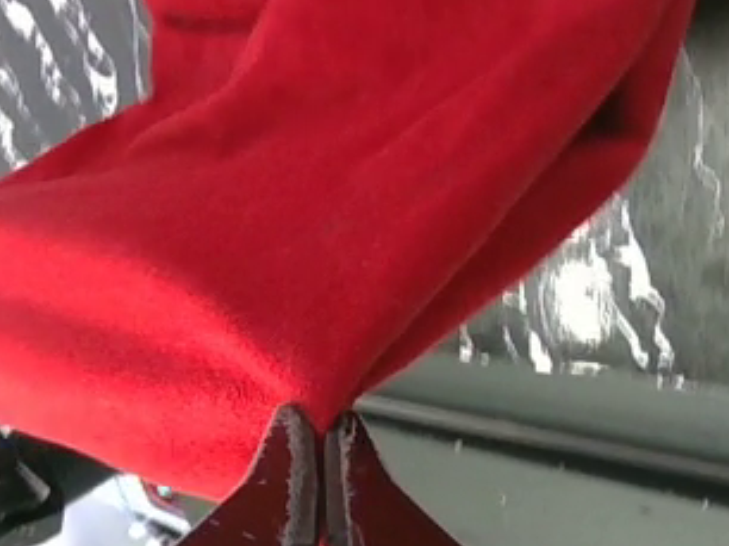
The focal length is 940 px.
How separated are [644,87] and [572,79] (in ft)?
0.12

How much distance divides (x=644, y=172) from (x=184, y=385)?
0.519 ft

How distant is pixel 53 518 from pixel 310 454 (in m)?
0.49

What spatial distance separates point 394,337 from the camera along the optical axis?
0.557 ft

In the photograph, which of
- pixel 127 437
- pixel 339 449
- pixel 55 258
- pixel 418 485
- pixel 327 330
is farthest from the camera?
pixel 418 485

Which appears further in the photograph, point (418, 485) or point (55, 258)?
point (418, 485)

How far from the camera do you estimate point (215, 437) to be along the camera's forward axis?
0.592 ft

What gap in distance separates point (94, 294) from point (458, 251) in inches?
3.51

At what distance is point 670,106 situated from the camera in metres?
0.26

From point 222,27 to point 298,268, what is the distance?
21.0cm

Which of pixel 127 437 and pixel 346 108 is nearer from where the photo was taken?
pixel 127 437

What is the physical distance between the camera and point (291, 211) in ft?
0.69

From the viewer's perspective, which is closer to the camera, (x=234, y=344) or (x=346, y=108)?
(x=234, y=344)

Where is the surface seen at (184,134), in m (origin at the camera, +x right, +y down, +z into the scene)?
(-0.057, -0.043, 0.295)

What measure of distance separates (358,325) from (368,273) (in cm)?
1.5

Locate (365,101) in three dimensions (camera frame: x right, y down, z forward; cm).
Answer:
(0.0, -4.9, 27.2)

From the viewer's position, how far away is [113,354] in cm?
20.8

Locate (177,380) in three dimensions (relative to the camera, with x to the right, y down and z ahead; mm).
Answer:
(-38, 22, 189)

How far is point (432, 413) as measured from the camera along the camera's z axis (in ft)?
1.29

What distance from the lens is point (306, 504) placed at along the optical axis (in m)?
0.10

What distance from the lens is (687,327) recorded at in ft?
0.94

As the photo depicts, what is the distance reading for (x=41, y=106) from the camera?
20.91 inches

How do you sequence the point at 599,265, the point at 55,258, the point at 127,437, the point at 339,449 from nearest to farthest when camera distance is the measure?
the point at 339,449
the point at 127,437
the point at 55,258
the point at 599,265
